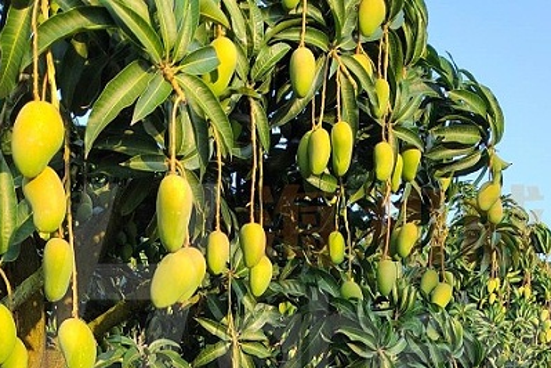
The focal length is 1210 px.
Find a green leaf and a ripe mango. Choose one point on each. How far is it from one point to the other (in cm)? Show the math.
Green leaf: at (116, 98), depth ≈ 175.3 cm
Ripe mango: at (174, 210), depth ≈ 178.2 cm
Offset in the image plane ≈ 18.1 cm
Depth offset = 178.2 − 175.3 = 2.9 cm
Total distance = √(offset in the image plane² + depth offset²) = √(18.1² + 2.9²) = 18.3 cm
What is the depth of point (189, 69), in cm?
178.0
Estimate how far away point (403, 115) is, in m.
2.614
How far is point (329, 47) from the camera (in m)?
2.453
